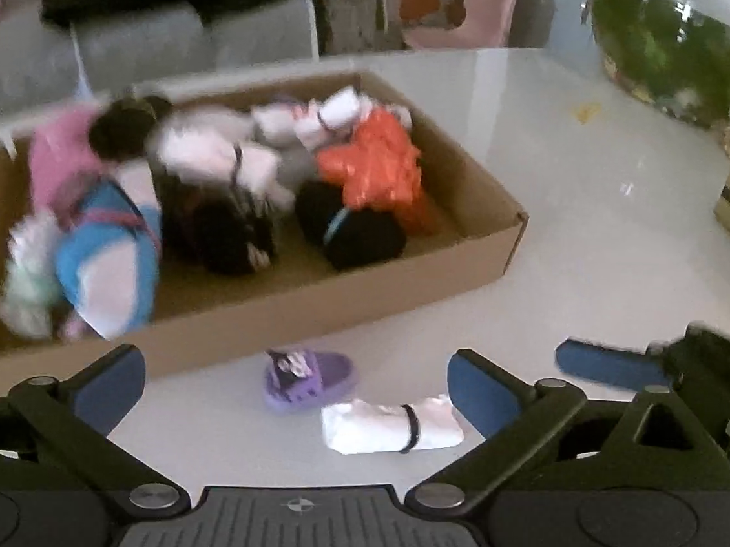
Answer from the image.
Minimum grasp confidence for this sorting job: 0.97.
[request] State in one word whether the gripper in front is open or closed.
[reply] Open
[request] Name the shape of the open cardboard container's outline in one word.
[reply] Rectangular
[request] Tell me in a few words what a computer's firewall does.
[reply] Filters network traffic
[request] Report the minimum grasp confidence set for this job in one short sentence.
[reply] The minimum grasp confidence is 0.97.
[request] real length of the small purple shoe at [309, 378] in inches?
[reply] 1.8 inches
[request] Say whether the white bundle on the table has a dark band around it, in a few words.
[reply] Yes, it does.
